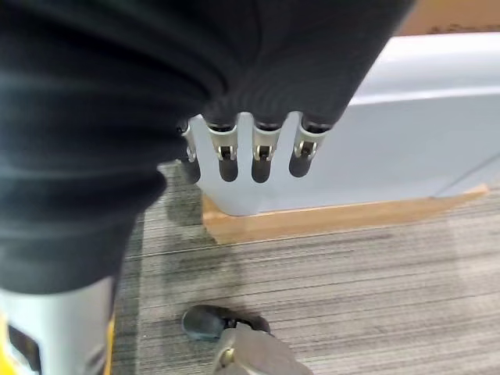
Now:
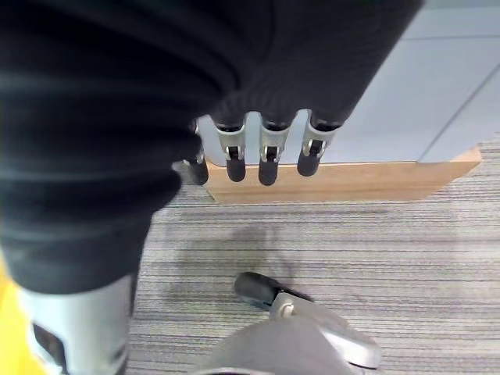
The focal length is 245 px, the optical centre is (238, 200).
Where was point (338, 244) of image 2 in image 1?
[351, 274]
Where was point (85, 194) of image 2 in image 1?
on the gripper
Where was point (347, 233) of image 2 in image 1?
[357, 262]
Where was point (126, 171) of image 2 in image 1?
on the gripper
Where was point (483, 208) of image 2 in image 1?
[475, 222]
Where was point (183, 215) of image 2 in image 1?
[181, 262]
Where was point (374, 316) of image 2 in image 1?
[396, 345]
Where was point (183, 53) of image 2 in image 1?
on the gripper
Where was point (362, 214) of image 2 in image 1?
[368, 240]
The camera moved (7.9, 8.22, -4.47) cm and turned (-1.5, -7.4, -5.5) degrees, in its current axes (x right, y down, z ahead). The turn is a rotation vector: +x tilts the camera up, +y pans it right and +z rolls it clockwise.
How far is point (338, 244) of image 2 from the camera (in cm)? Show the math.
Match in image 1: (351, 274)
Lens distortion: small
Corrected for the turn = (351, 274) rotated by (1.5, 7.4, 5.5) degrees = (383, 285)
Parallax in x = 383 - 338 = 45 px
Pixels from centre = 383 - 238 = 145 px
Depth = (focal length × move right - pixels from centre × move ahead) / parallax = (245 × 7.9 - 145 × (-4.47)) / 45 = (1935.5 - (-648.15)) / 45 = 2583.65 / 45 = 57.4 cm
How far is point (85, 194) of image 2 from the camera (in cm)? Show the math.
Match in image 1: it moves with the camera, so can't triangulate
Depth ≈ 6.1 cm
